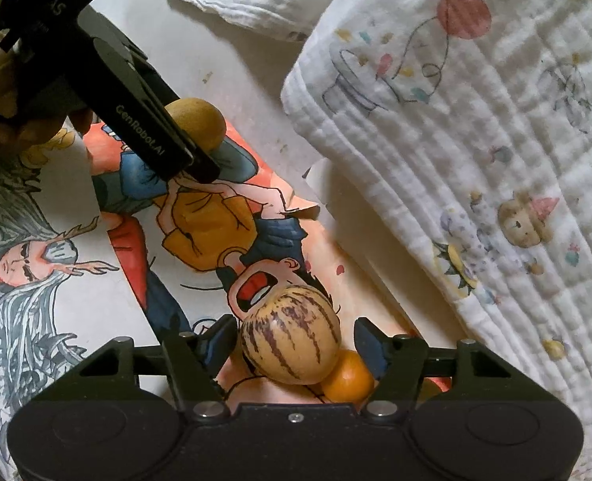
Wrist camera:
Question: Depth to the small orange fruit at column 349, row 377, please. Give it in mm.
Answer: 148 millimeters.

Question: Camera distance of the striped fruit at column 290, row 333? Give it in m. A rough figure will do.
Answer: 0.13 meters.

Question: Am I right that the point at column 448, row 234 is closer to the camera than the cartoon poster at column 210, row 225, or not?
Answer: Yes.

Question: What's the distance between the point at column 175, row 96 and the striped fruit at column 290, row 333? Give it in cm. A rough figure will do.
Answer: 23 centimeters.

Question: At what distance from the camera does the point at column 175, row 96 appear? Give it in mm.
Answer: 230 millimeters.

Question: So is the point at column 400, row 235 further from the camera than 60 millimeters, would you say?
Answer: Yes.

